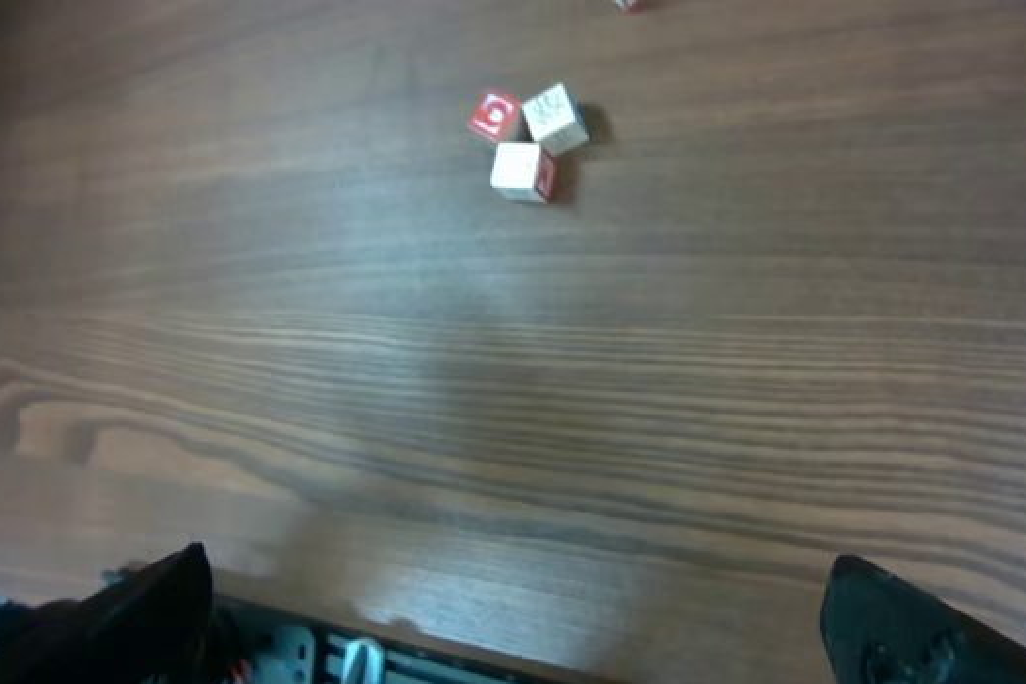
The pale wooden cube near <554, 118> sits 41cm from the camera.
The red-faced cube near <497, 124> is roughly 4cm across.
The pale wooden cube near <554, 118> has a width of 3cm.
